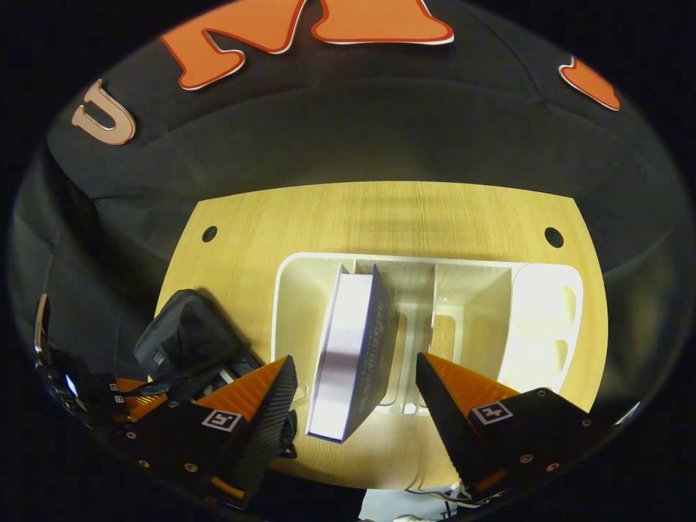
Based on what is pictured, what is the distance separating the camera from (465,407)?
7.1cm

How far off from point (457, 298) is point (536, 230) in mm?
272

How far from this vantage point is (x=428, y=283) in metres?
0.254

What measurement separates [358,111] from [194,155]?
0.366 meters

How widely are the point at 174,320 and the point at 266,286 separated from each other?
231 mm

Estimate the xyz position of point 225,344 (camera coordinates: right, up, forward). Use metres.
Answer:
(-0.221, -0.168, 0.357)

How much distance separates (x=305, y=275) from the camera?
0.273 m

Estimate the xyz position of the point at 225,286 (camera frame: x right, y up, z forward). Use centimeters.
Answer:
(-27.1, -6.1, 46.3)

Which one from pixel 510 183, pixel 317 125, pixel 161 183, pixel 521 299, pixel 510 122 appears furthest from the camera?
pixel 161 183

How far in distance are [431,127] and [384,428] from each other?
528 millimetres

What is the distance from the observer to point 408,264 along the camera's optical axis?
0.708ft

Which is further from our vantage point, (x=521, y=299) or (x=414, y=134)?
(x=414, y=134)

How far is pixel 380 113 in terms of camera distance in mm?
271

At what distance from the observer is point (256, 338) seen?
0.391 meters

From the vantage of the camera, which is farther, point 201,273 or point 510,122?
point 201,273

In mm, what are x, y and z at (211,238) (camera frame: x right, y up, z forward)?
(-363, 69, 545)

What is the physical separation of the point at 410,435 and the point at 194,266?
63.4 centimetres

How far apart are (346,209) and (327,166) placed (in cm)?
11.1

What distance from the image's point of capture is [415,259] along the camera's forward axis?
20.9 centimetres

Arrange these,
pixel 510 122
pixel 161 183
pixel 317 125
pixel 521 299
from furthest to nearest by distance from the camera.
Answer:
pixel 161 183
pixel 317 125
pixel 510 122
pixel 521 299

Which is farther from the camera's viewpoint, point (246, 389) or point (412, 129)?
point (412, 129)

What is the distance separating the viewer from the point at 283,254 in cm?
46.1

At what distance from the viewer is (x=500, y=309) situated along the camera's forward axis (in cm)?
20.8
